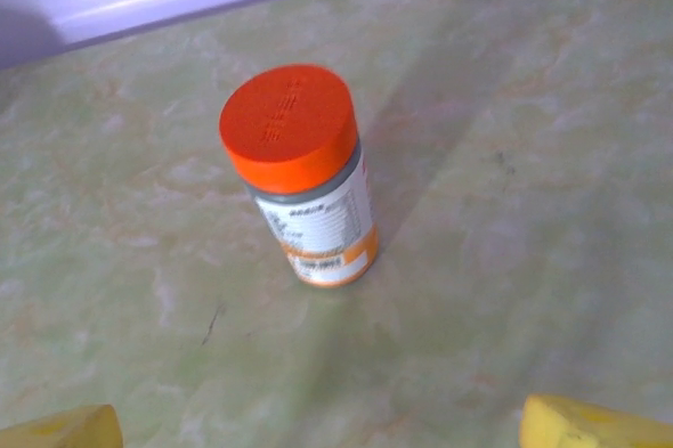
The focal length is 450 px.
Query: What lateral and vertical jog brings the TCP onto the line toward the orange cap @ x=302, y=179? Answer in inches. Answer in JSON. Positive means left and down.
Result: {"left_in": 0.2, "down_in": -1.1}
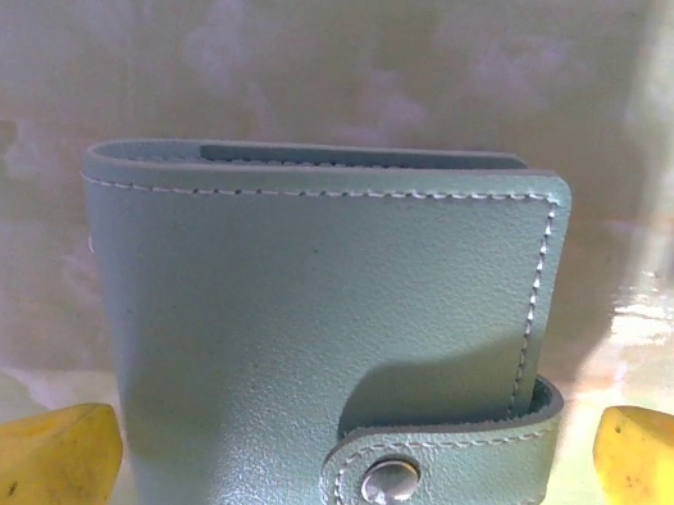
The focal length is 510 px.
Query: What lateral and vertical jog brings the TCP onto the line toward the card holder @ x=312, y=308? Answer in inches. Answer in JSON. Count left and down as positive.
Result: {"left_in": 0.2, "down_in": -1.2}
